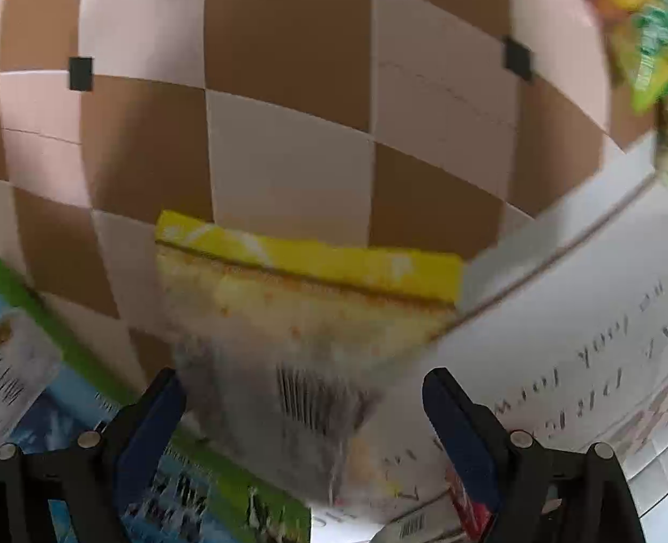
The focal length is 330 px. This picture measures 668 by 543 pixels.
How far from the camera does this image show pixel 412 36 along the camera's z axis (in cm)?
5.6

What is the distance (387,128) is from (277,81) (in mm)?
26

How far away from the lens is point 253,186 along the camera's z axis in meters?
0.07

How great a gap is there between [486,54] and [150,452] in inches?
5.37

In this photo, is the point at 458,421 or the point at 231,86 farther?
the point at 458,421

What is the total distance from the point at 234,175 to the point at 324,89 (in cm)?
2.8

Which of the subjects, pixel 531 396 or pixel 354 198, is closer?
pixel 354 198

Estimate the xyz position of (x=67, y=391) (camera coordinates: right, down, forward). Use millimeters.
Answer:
(-108, 49, 95)

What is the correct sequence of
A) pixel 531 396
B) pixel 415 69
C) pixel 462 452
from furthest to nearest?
1. pixel 531 396
2. pixel 462 452
3. pixel 415 69

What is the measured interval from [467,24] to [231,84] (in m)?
0.06

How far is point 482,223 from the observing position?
0.257 ft

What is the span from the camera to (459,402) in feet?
0.28

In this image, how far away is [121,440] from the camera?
65 mm

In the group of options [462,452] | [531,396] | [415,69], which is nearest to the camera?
[415,69]

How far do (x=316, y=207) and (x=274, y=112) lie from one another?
24 mm

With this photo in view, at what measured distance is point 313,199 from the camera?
0.07 metres

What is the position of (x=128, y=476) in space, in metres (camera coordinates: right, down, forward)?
(-0.052, 0.053, 0.060)

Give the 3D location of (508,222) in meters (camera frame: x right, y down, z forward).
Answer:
(0.046, -0.013, 0.078)

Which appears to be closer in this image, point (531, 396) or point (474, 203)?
point (474, 203)

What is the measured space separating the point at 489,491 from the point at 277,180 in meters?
0.09

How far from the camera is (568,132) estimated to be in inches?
2.62

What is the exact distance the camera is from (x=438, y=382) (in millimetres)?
94

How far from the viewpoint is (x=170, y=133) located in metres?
0.07
